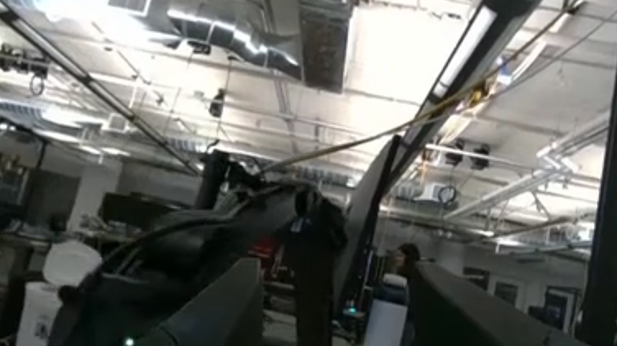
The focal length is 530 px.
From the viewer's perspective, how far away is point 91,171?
526.7 cm

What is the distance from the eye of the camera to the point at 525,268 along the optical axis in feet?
17.343

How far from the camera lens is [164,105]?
16.936 feet

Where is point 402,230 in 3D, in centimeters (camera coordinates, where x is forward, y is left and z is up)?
(541.8, -94.7, -58.5)

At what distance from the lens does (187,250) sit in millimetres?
431

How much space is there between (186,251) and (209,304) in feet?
1.190

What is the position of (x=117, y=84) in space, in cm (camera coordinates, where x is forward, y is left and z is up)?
(494.7, 180.3, 83.1)

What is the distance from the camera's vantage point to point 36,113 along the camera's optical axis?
507.3cm

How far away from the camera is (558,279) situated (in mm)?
5177

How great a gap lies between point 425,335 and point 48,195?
18.159ft

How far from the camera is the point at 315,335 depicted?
70.5cm

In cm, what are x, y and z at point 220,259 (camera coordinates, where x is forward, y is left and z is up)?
(44.4, 7.5, -7.3)

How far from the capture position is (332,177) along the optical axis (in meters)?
5.131

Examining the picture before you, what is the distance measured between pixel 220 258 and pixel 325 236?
251 millimetres

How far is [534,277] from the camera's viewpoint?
5246 millimetres
